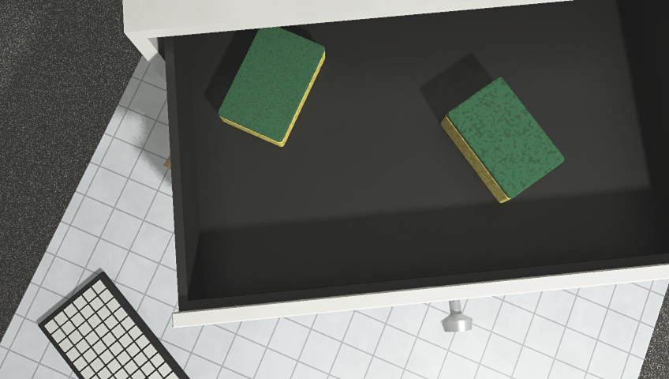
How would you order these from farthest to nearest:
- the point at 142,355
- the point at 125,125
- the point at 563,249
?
the point at 125,125 → the point at 142,355 → the point at 563,249

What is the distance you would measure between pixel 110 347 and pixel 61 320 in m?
0.092

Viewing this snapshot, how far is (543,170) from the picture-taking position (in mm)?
524

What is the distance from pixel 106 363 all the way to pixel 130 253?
0.177 meters

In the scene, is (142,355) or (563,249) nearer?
(563,249)

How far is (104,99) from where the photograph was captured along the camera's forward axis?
66.04 inches

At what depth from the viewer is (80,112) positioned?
167.1cm

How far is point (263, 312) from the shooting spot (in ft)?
1.515

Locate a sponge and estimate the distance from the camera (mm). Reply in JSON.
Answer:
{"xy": [501, 140], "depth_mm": 528}

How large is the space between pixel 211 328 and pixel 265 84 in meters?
0.526

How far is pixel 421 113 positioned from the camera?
1.867ft

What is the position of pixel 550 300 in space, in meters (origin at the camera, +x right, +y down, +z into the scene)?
(0.355, 0.182, 0.947)

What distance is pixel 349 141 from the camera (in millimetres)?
564

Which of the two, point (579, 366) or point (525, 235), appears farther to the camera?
point (579, 366)

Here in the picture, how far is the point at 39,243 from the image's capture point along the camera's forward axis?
1.612 m

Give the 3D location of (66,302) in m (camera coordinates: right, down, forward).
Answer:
(-0.432, 0.183, 0.928)

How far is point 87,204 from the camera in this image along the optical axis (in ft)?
3.171

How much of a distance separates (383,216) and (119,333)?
57.2 cm
